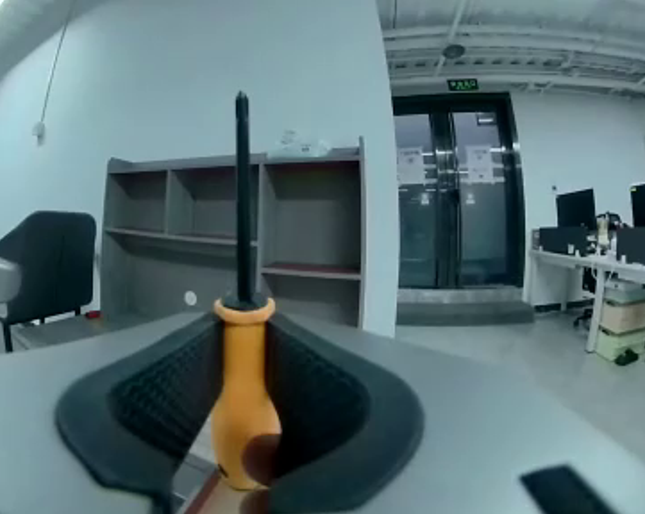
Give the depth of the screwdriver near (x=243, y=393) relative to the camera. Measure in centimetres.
11.1 centimetres

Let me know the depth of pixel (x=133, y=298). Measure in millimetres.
910 millimetres

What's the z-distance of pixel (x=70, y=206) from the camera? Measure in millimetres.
951 millimetres

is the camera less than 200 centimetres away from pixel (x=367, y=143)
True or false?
True

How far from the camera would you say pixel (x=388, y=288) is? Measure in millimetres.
766 millimetres

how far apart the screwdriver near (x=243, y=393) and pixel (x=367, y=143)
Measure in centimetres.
73.1 centimetres

